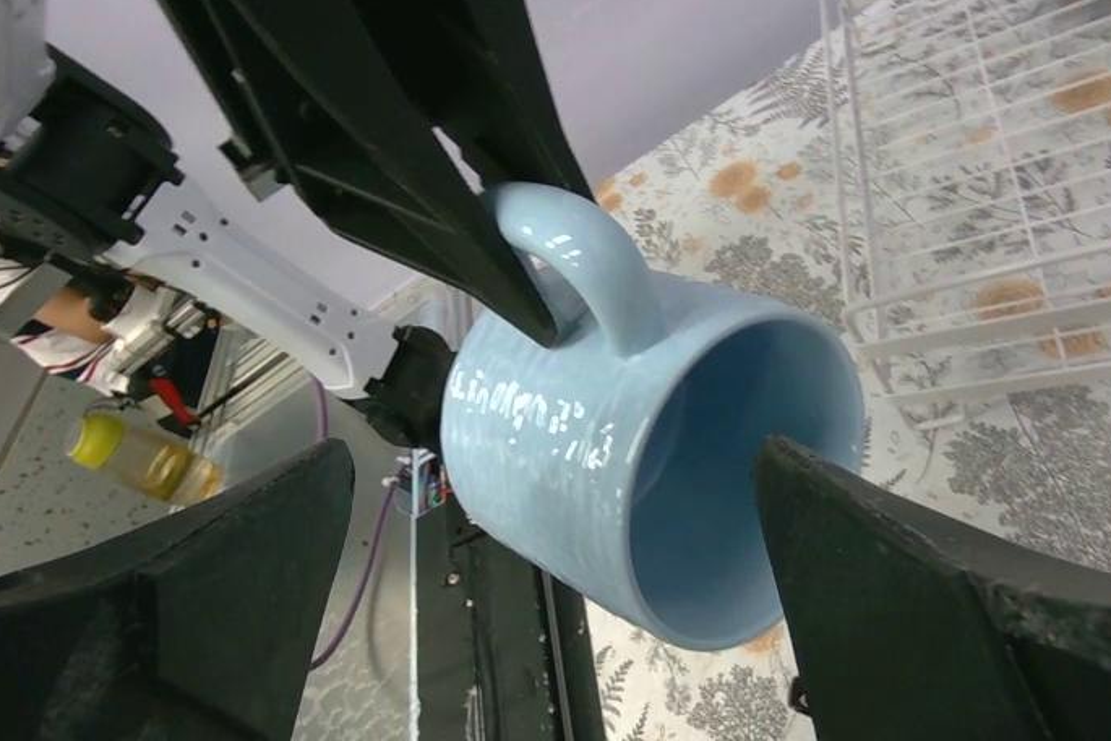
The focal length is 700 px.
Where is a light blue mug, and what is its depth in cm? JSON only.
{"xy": [604, 428], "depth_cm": 16.1}
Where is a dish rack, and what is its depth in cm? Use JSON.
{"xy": [1033, 132], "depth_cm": 49.3}
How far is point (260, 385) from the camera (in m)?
1.016
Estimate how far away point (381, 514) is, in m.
0.690
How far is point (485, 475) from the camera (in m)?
0.197
